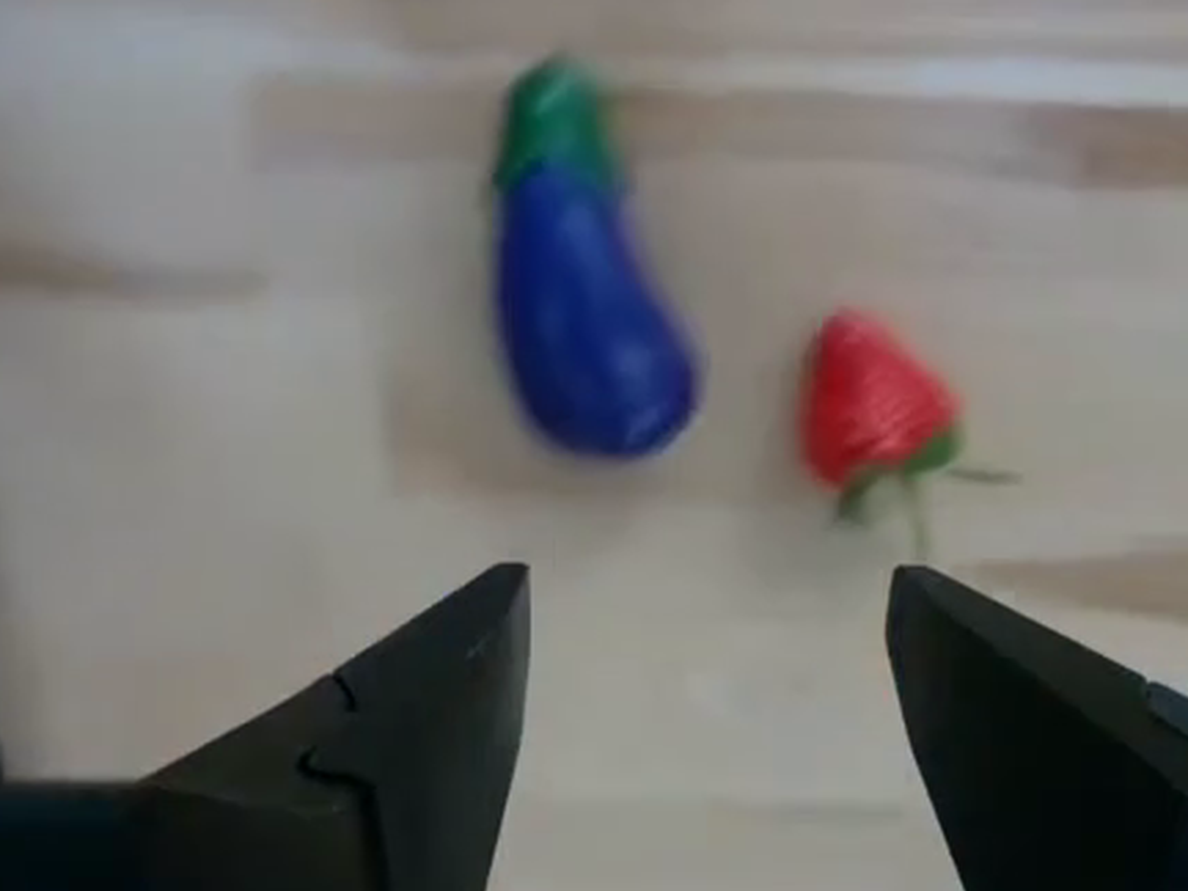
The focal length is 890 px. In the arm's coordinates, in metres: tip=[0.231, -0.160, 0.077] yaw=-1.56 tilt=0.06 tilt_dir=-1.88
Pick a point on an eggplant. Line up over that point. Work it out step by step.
Eggplant: pixel (600, 361)
Spot straight below the gripper: (682, 429)
Gap right in the picture ≈ -0.015 m
Gap up in the picture ≈ 0.015 m
Picture right, in the arm's axes = (cos(yaw), sin(yaw)) = (cos(-1.56), sin(-1.56)) = (0.011, -1.000)
Picture up, in the arm's axes = (-sin(yaw), cos(yaw)) = (1.000, 0.011)
Move = gap right * picture right + gap up * picture up = -0.015 * (0.011, -1.000) + 0.015 * (1.000, 0.011) = (0.015, 0.015) m
New position = tip + move = (0.231, -0.160) + (0.015, 0.015) = (0.246, -0.145) m
Distance to move = sqrt(0.015^2 + 0.015^2) = 0.021 m
Lined up already (within 0.02 m)? 0.021 >= 0.02, so no
